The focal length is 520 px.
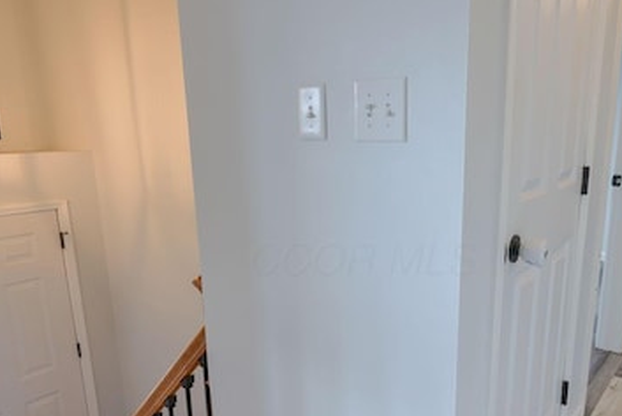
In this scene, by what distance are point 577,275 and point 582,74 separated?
67 cm

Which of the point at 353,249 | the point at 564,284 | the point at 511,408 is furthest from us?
the point at 564,284

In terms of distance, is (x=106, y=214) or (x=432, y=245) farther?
(x=106, y=214)

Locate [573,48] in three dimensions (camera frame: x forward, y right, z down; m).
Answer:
(1.40, 0.72, -0.43)

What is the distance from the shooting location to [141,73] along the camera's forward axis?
3329 mm

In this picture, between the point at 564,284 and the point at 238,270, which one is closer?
the point at 238,270

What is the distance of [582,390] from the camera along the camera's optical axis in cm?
195

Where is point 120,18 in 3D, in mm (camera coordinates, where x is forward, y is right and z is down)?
(3372, -1109, -1108)

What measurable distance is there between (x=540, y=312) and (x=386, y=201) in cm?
70

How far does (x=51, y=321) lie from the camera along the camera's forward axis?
3836mm

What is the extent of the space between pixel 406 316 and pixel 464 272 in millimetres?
162

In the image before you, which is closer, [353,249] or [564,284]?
[353,249]

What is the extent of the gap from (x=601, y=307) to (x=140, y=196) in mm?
2894

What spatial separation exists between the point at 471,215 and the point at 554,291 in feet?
2.41

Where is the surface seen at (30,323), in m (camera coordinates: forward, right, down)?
(3.76, -1.91, 0.81)

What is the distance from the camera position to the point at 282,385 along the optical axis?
4.33ft

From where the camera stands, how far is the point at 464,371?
1024mm

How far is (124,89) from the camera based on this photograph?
11.4ft

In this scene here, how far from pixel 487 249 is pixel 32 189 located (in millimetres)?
3419

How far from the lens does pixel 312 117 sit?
1.14 meters

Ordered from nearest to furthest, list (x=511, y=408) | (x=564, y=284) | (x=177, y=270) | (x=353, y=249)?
(x=353, y=249), (x=511, y=408), (x=564, y=284), (x=177, y=270)

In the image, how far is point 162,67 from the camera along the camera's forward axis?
126 inches

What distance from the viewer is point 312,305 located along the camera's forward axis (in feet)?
4.02
